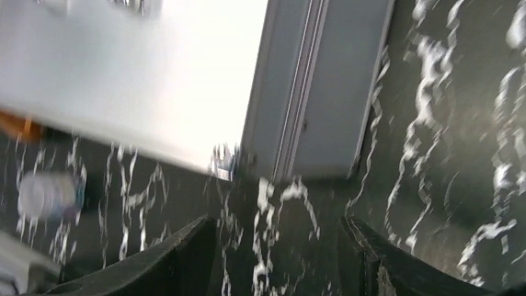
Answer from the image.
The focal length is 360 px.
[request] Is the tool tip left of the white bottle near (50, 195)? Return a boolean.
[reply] False
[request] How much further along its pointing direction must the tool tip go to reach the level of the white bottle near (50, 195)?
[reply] It's 19.5 cm.
